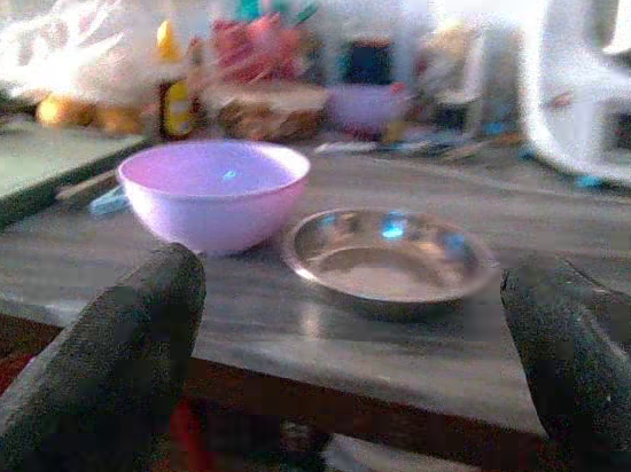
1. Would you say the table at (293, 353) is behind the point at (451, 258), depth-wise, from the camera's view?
No
